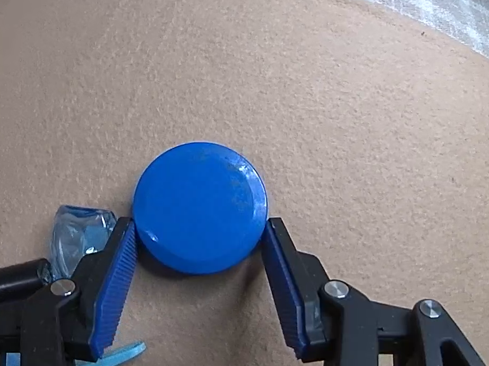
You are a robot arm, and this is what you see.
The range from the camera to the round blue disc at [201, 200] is 12 cm.
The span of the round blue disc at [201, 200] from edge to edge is 5 cm.
